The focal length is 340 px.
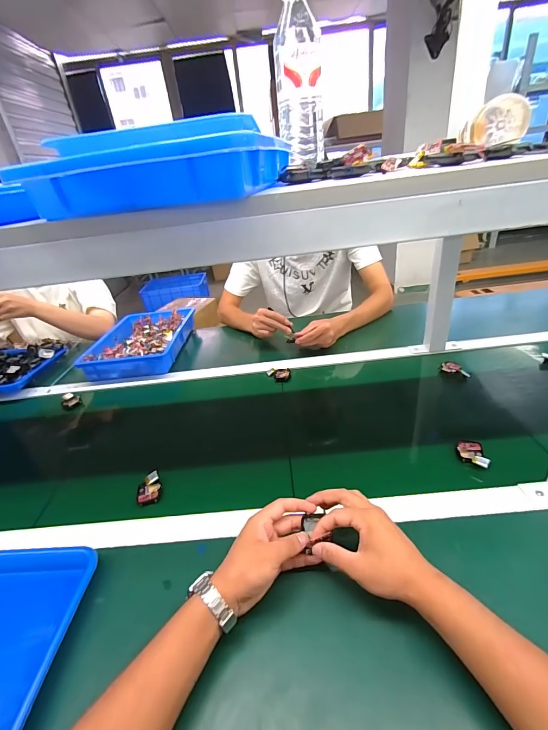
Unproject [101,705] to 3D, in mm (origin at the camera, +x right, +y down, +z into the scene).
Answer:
(-144, 285, 283)

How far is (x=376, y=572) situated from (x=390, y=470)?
0.77 metres

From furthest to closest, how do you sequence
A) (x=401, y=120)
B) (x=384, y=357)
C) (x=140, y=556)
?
(x=401, y=120), (x=384, y=357), (x=140, y=556)

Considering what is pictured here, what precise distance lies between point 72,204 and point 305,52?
376 millimetres

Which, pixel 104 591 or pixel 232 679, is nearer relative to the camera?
pixel 232 679

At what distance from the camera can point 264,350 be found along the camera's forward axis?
980 millimetres

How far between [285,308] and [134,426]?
2.521 feet

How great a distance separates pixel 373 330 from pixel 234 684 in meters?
0.85

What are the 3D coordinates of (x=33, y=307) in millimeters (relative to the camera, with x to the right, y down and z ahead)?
(-663, -158, 931)

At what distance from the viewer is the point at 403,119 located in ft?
6.99

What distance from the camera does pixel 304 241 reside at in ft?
1.04

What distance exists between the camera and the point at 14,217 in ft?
0.99

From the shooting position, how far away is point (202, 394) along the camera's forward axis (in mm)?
904

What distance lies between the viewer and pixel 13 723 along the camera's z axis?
30.7 cm

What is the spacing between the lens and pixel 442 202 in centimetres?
30.4

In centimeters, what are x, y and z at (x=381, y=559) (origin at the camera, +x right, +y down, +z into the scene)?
(11.0, 20.1, 34.8)

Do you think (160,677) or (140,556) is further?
(140,556)

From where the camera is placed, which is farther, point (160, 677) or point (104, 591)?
point (104, 591)

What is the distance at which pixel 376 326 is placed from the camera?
3.314 ft

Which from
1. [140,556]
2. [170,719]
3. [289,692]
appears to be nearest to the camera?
[170,719]

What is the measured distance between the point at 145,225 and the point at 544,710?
498 mm

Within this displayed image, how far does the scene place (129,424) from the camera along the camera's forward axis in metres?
1.34

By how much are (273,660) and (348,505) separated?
17.2cm
